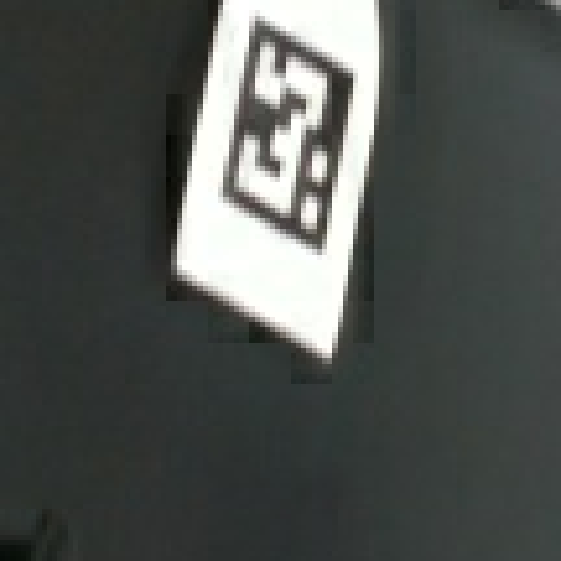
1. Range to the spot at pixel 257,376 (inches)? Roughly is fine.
Somewhere near 6 in.
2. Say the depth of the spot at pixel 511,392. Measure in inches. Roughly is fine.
Approximately 6 in.
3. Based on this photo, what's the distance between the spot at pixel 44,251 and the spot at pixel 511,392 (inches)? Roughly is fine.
The distance is about 4 in.
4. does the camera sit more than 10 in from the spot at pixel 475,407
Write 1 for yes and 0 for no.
0
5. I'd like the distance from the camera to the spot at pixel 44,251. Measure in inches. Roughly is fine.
That's 6 in.
